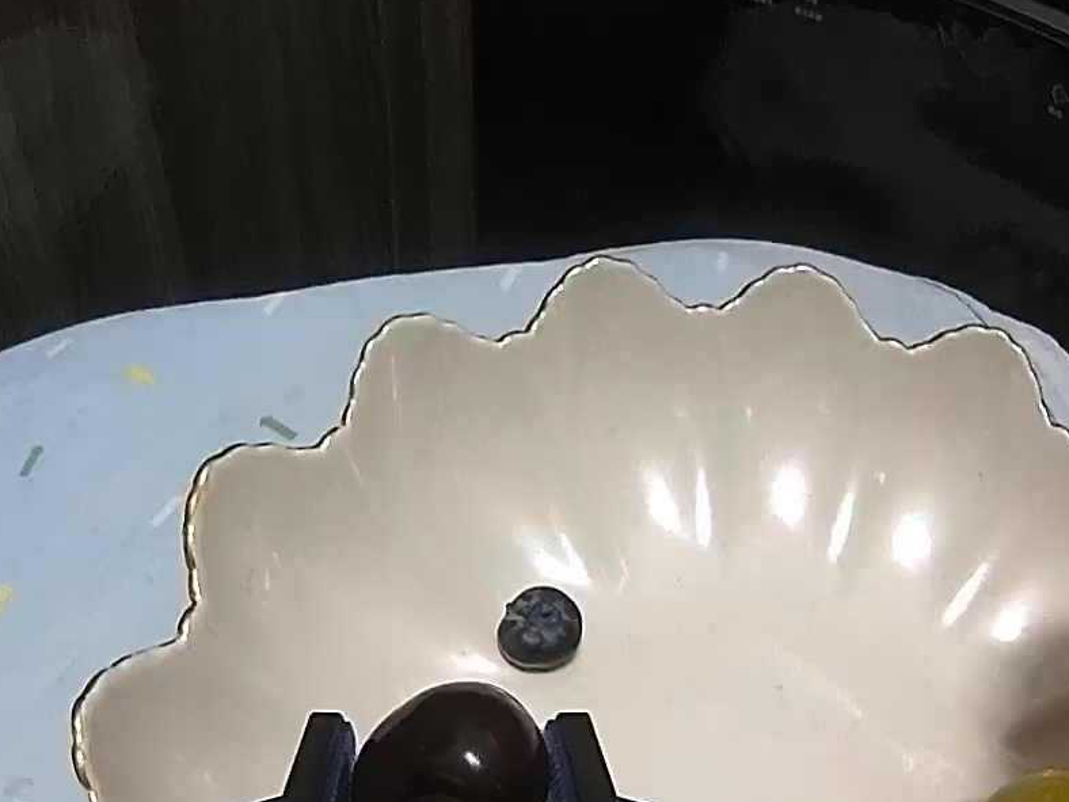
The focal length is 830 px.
Q: If a ripple spread out evenly in all directions from the camera, which object would it pass second, the dark cherry near (452,778) or the blueberry?
A: The blueberry.
Q: A hand reaching in from which edge of the photo is more likely to knock the cream scalloped bowl near (730,418), left or right?
A: Right.
Q: Within the frame, could more equal-width items be lined up side by side to the right of the cream scalloped bowl near (730,418) than to its left?
A: No.
